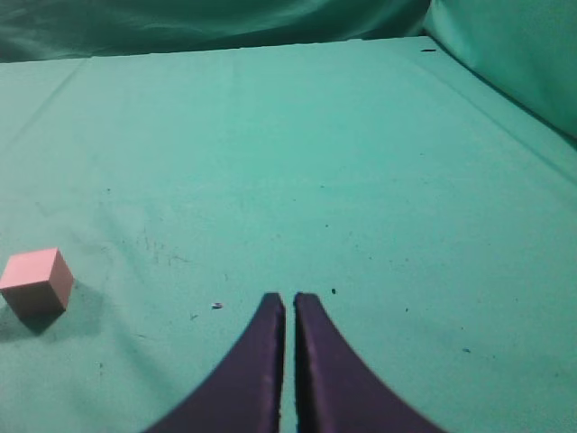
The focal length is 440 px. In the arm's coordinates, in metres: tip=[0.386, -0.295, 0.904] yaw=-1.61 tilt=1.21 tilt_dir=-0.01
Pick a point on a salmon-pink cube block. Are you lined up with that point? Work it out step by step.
Salmon-pink cube block: pixel (41, 292)
Spot straight below the gripper: below the image
Gap right in the image ≈ -0.146 m
Gap up in the image ≈ 0.079 m
Image right, in the arm's axes = (cos(yaw), sin(yaw)) = (cos(-1.61), sin(-1.61)) = (-0.039, -0.999)
Image up, in the arm's axes = (-sin(yaw), cos(yaw)) = (0.999, -0.039)
Move = gap right * image right + gap up * image up = -0.146 * (-0.039, -0.999) + 0.079 * (0.999, -0.039) = (0.085, 0.143) m
Target = tip + move = (0.386, -0.295) + (0.085, 0.143) = (0.471, -0.152) m
Distance to move = sqrt(0.085^2 + 0.143^2) = 0.166 m
Lined up (within 0.02 m)? 0.166 >= 0.02, so no
